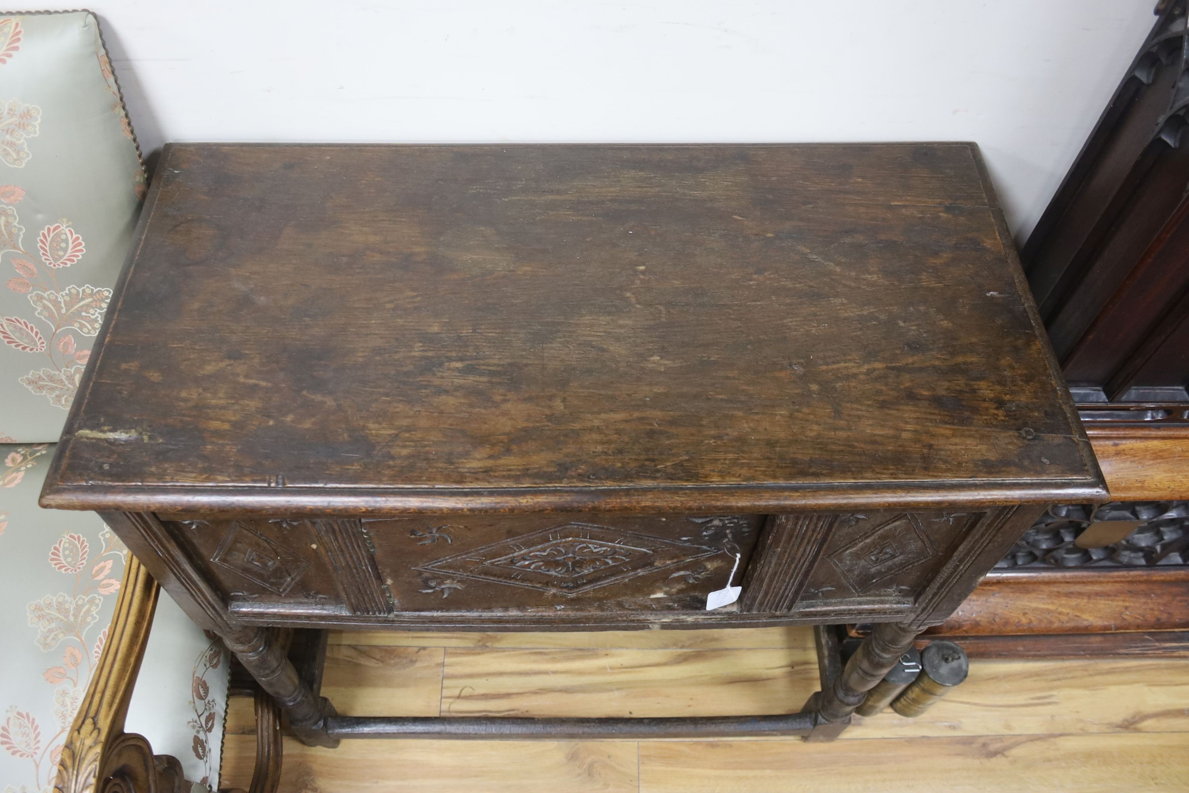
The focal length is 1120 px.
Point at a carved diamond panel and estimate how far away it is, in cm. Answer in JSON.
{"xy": [567, 559], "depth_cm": 116.2}
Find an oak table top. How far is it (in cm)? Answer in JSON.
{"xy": [570, 401], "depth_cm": 108.3}
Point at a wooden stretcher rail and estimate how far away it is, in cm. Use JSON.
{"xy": [568, 729], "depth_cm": 151.0}
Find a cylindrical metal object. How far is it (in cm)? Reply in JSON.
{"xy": [932, 678], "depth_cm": 146.7}
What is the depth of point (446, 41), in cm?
120.7
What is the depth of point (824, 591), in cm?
122.5
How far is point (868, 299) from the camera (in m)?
1.161
